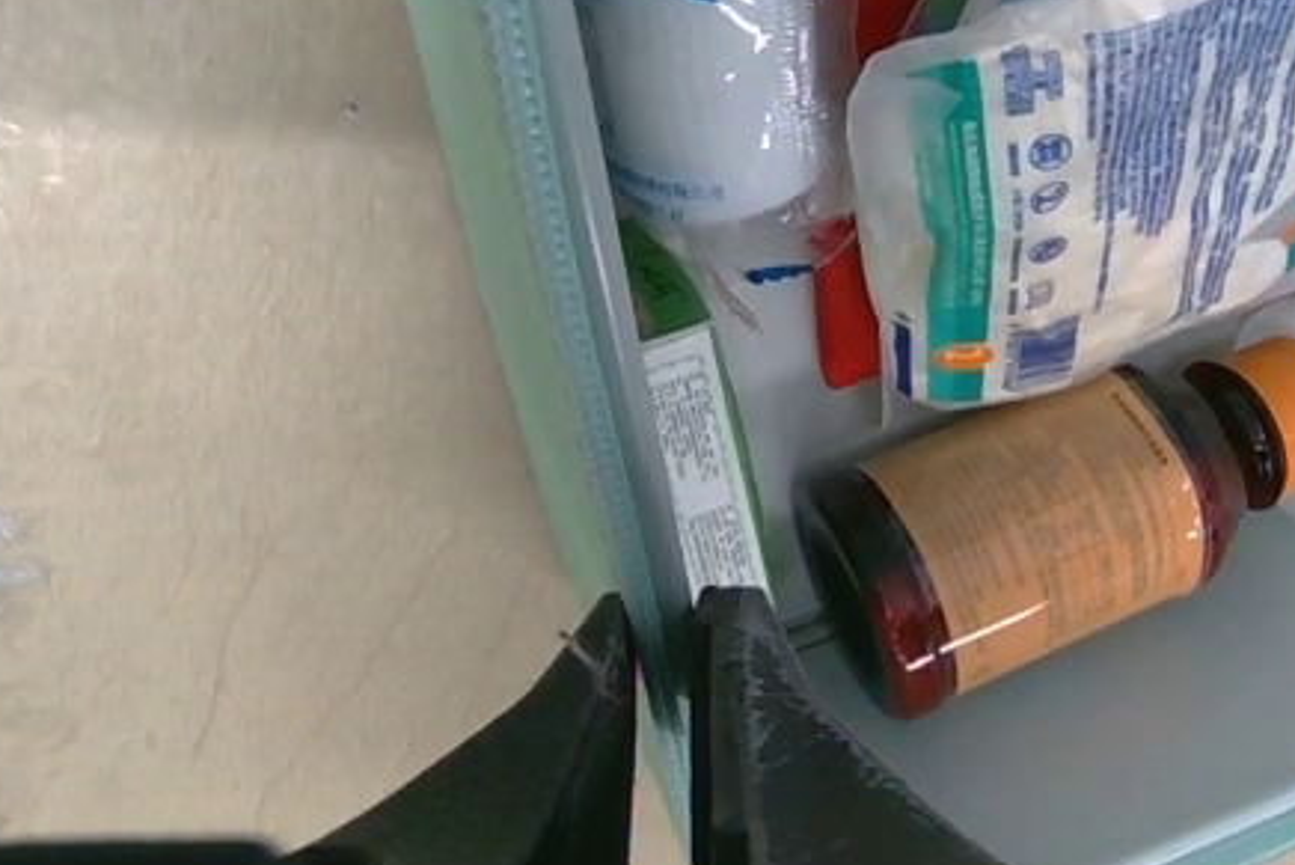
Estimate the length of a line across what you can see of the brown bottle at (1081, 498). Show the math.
Actual span ≈ 8.7 cm
Edge pixels: (830, 614), (1267, 413)
Apparent span = √((1267 − 830)² + (614 − 413)²) = 481 px
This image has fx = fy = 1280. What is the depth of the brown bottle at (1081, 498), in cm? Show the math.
Depth = focal length × actual span / apparent span = 1280 × 8.7 / 481 = 23.2 cm
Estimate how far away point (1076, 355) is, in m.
0.209
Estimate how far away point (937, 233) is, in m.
0.176
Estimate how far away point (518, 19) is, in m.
0.103
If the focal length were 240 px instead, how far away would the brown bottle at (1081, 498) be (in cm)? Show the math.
Depth = focal length × actual span / apparent span = 240 × 8.7 / 481 = 4.3 cm
